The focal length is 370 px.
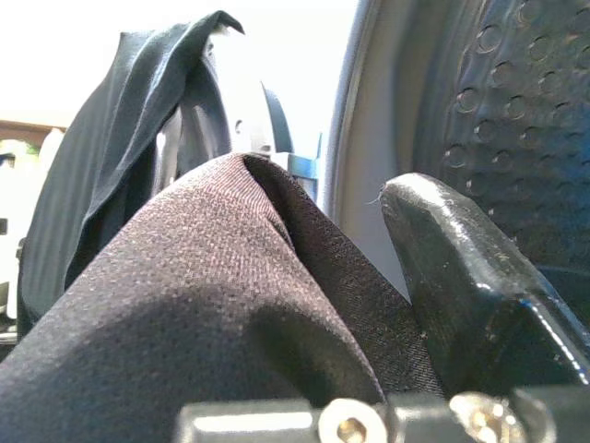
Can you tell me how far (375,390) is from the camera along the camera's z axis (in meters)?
0.063

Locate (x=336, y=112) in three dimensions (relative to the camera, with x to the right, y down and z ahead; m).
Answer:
(0.027, -0.068, 0.242)

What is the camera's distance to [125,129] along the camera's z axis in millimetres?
308

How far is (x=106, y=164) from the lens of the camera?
11.88 inches

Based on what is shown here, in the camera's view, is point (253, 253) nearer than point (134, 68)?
Yes

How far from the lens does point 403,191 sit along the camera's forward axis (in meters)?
0.083

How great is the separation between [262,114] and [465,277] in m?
0.238

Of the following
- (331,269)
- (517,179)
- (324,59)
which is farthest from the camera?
(517,179)

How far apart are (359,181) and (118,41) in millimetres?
310

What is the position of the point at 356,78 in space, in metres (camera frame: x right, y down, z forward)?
(0.039, -0.087, 0.236)

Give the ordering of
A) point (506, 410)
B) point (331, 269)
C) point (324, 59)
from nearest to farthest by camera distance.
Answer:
point (506, 410) → point (331, 269) → point (324, 59)

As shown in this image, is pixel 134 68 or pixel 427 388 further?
pixel 134 68

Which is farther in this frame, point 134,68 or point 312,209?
point 134,68

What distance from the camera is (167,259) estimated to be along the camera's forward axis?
6.4cm

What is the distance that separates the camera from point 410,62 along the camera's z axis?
260 mm

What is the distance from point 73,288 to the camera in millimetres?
72

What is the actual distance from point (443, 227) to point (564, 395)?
1.24 inches

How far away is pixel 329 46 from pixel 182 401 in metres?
0.235

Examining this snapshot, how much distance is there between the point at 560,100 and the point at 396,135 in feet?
0.770

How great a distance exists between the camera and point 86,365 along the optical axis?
0.063 meters

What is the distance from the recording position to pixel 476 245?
0.202ft

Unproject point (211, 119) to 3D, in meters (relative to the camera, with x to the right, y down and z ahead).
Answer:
(-0.066, -0.078, 0.299)
